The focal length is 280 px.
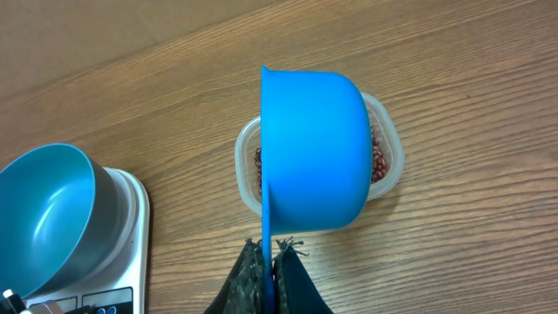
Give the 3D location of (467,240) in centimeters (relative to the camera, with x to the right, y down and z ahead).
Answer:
(18.7, 8.3, 27.4)

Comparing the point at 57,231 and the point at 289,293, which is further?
the point at 57,231

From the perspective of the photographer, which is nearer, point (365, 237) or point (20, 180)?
point (365, 237)

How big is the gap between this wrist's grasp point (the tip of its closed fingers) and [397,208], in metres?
0.247

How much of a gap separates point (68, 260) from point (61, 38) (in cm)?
42.5

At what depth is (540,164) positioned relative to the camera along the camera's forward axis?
287mm

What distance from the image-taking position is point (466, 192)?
0.961 ft

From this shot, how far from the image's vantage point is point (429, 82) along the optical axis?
1.172ft

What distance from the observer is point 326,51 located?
42.0cm

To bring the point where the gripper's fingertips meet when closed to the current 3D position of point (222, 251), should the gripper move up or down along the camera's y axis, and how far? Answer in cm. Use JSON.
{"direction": "down", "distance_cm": 7.7}

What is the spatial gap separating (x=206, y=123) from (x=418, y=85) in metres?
0.293

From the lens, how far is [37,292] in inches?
10.08

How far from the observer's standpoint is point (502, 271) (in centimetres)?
25.8

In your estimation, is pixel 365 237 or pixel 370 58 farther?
pixel 370 58

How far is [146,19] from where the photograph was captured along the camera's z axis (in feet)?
1.592

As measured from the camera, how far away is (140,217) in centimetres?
34.9

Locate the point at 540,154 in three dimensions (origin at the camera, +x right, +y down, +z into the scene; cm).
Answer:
(27.3, -0.1, 29.1)

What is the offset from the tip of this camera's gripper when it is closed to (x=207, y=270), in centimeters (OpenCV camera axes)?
(-8.0, 9.8, 23.0)

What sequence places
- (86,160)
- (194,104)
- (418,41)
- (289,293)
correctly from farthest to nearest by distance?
(194,104) → (418,41) → (86,160) → (289,293)

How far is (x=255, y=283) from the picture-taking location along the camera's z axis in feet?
0.216

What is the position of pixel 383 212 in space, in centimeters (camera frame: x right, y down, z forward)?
(11.5, 6.1, 30.5)

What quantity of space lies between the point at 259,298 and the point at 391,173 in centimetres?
21.7

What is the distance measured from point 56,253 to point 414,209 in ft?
1.382

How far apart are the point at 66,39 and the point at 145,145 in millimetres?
264

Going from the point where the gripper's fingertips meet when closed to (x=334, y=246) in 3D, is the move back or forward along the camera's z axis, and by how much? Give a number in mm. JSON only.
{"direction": "forward", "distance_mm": 208}

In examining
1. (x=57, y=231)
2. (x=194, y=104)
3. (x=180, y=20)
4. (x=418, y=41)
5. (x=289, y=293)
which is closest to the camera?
(x=289, y=293)

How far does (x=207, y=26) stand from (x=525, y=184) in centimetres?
51.3
